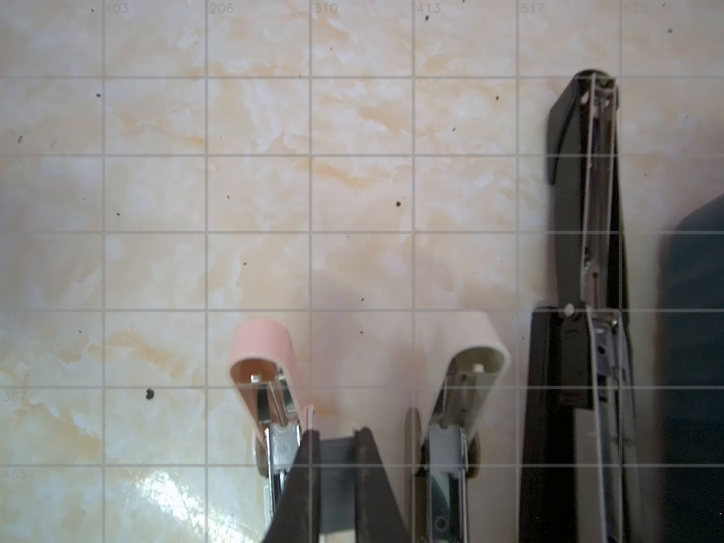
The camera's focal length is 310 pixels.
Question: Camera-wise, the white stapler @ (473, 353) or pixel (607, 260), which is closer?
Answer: I'd say the white stapler @ (473, 353).

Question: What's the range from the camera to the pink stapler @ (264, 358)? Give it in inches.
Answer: Its depth is about 3.9 inches.

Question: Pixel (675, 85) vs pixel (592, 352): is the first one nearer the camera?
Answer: no

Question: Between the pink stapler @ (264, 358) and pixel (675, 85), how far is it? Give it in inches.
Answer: That's roughly 12.4 inches.

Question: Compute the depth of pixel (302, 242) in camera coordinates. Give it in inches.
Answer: It's 7.3 inches away.

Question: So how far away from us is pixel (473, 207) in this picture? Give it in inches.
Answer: I'd estimate 7.8 inches.

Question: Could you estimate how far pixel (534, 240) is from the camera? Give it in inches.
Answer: Roughly 7.6 inches.

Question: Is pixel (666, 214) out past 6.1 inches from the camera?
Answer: yes

